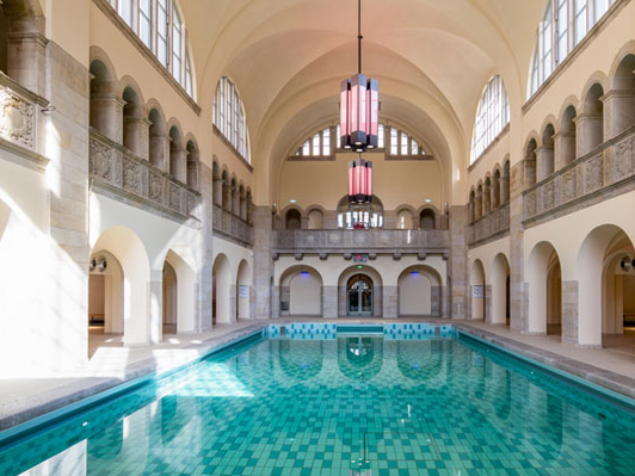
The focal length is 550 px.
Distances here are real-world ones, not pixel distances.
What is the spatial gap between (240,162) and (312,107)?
17.1ft

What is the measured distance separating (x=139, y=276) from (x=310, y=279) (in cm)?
1637

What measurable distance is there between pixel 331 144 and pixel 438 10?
12.8 metres

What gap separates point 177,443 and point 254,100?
1937 cm

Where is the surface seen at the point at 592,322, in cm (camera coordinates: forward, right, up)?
(1280, 657, -202)

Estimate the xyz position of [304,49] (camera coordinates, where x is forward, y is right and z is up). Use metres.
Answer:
(21.74, -0.46, 7.36)

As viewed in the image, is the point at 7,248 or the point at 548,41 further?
the point at 548,41

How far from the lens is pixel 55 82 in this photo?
32.3 feet

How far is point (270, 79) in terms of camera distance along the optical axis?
2327 cm

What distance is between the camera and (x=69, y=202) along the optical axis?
1026 cm

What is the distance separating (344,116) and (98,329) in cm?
1296

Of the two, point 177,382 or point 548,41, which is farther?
point 548,41

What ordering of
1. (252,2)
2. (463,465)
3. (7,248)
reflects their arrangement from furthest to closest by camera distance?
(252,2)
(7,248)
(463,465)

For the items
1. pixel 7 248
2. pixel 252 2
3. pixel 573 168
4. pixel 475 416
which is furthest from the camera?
pixel 252 2

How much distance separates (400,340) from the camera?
62.9ft

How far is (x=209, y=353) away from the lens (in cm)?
1378

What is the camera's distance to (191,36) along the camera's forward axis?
55.0 feet

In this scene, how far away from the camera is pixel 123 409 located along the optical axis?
847 cm

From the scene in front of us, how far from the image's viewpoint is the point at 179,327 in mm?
17285

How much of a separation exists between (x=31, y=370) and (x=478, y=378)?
8.08 metres

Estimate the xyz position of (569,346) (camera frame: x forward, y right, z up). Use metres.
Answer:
(12.92, 6.07, -2.61)

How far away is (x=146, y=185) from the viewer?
13690 millimetres

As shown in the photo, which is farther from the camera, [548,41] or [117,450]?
[548,41]
